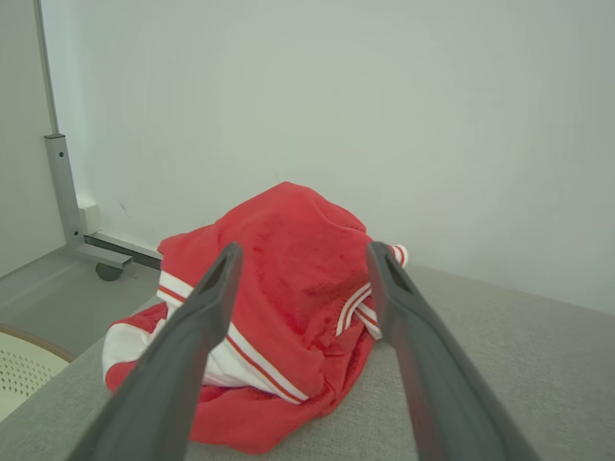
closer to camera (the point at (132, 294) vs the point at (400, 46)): point at (400, 46)
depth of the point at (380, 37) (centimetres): 54
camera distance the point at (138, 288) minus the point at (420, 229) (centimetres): 23
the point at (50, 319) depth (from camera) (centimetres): 75
